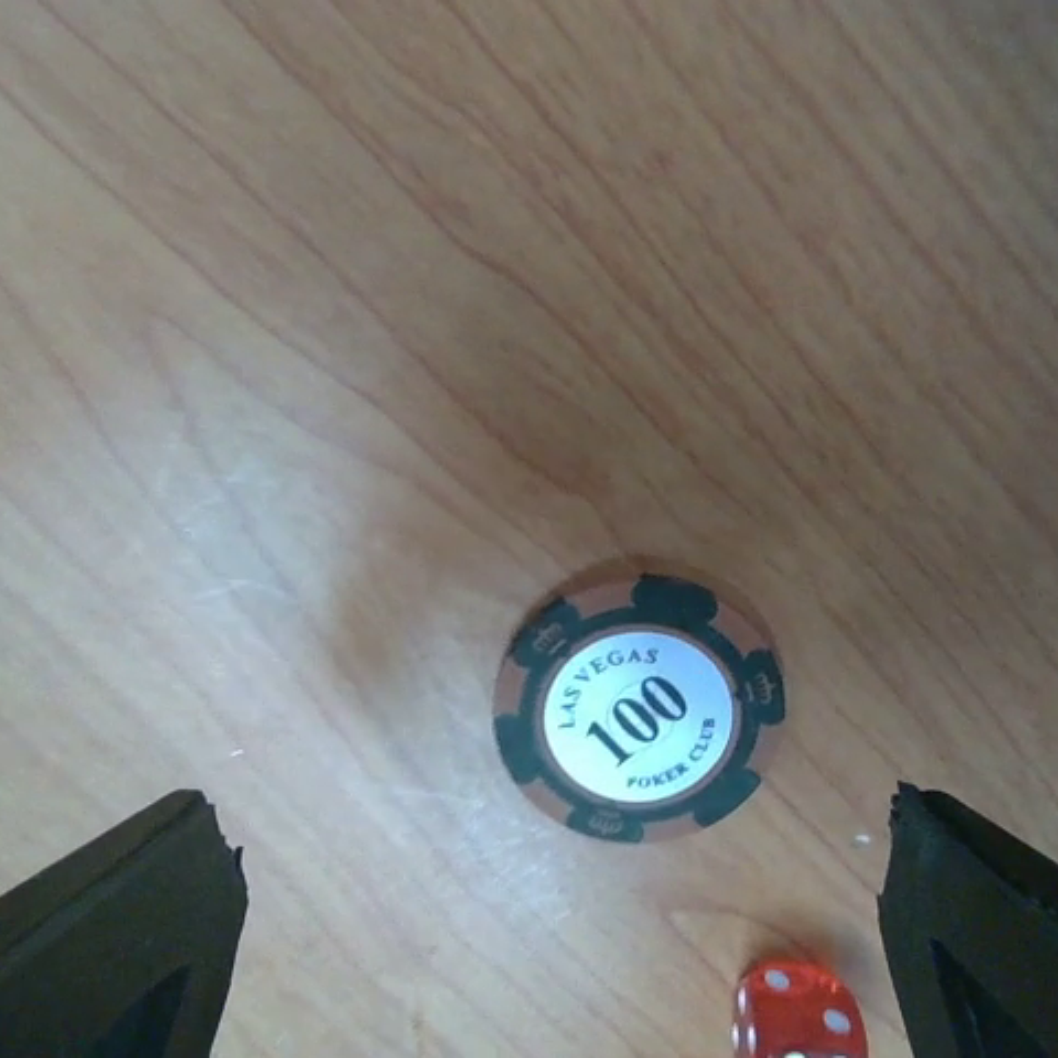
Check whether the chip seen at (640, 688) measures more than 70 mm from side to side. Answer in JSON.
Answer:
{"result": false}
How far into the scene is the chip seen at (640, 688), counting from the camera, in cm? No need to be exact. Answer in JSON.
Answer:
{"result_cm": 12}
